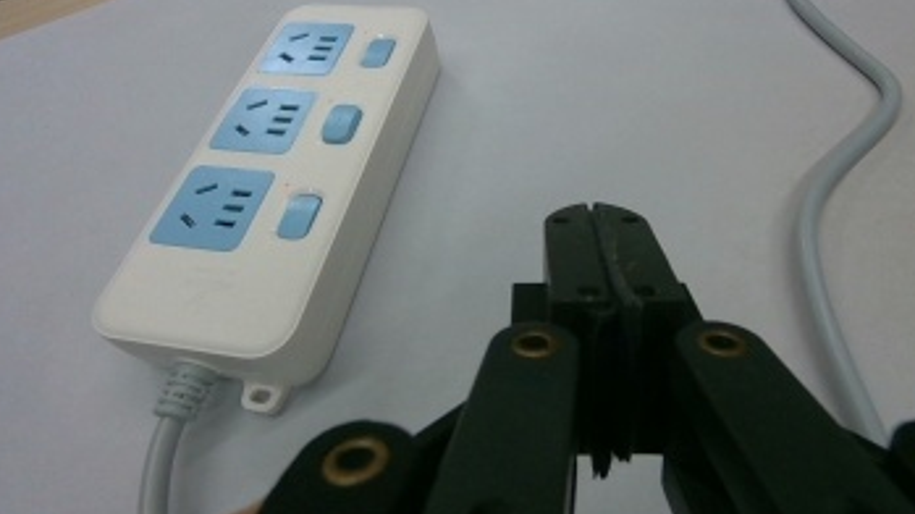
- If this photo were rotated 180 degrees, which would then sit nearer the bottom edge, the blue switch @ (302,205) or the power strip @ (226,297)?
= the blue switch
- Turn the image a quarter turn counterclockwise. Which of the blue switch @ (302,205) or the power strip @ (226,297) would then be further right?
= the power strip
